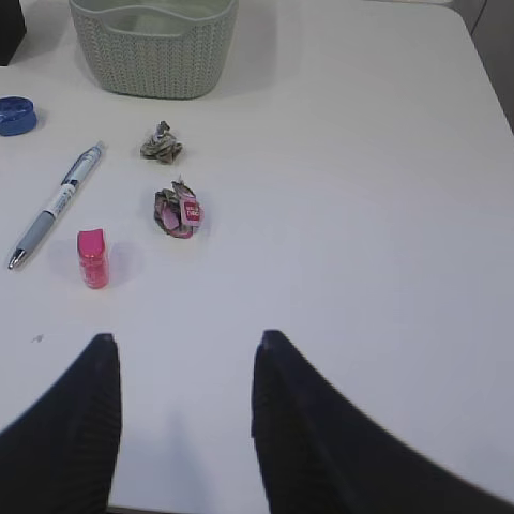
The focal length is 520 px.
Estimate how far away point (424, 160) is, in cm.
47.8
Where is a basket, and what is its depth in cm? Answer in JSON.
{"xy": [155, 48], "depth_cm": 47.3}
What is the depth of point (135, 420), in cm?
32.9
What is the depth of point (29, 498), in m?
0.06
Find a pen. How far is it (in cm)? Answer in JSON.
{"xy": [91, 157], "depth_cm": 46.5}
